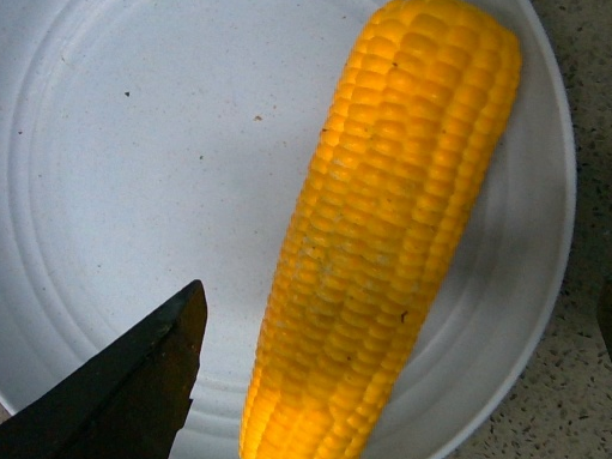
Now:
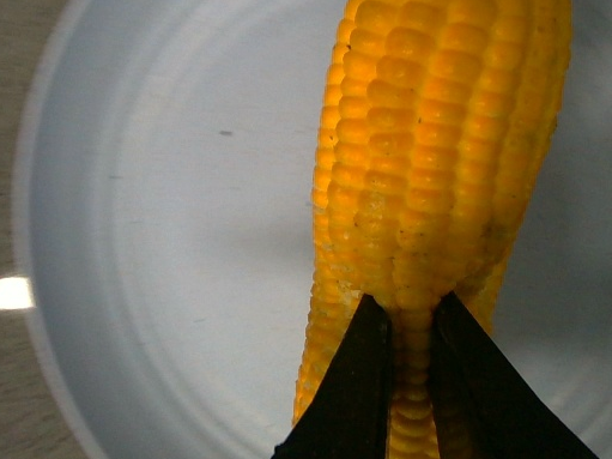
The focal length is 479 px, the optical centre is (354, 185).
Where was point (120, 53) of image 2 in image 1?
[25, 15]
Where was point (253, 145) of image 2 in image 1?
[152, 105]
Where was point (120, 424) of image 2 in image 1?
[17, 363]
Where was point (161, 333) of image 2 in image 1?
[61, 279]
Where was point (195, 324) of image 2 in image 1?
[95, 270]
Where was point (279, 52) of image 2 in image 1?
[177, 22]
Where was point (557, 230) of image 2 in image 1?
hidden
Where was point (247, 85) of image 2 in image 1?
[147, 51]
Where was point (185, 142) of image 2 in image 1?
[88, 101]
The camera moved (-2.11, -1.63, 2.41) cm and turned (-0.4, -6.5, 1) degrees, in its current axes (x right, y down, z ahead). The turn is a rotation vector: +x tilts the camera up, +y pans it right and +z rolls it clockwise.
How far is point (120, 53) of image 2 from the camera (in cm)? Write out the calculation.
Same point in image 1: (25, 15)
Lens distortion: small
Without the rotation = (25, 15) rotated by (0.4, 6.5, -1) degrees = (96, 28)
Shift in y = 28 - 53 = -25 px
Pixels from centre = 28 - 185 = -157 px
Depth = (focal length × move down - pixels from centre × move ahead) / shift = (479 × (-1.63) - (-157) × 2.41) / (-25) = (-780.77 - (-378.37)) / (-25) = -402.4 / (-25) = 16.1 cm
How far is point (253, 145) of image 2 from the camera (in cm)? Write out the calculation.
Same point in image 1: (152, 105)
Lens distortion: small
Without the rotation = (152, 105) rotated by (0.4, 6.5, -1) degrees = (212, 108)
Shift in x = 212 - 253 = -41 px
Pixels from centre = 212 - 354 = -142 px
Depth = (focal length × move right - pixels from centre × move ahead) / shift = (479 × (-2.11) - (-142) × 2.41) / (-41) = (-1010.69 - (-342.22)) / (-41) = -668.47 / (-41) = 16.3 cm
